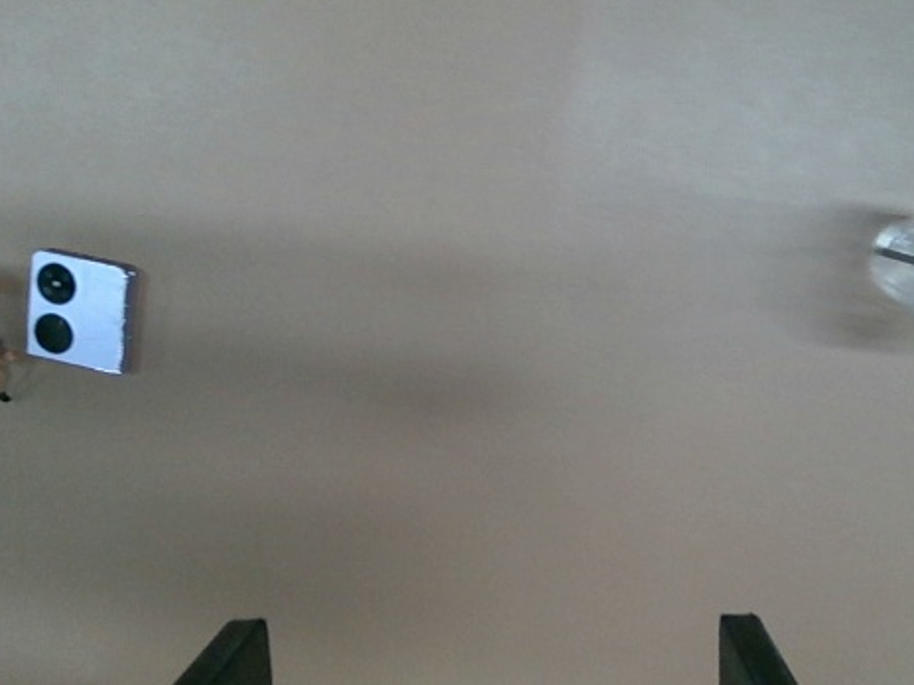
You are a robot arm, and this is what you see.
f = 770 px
The physical width of the phone comes out to 8 cm.
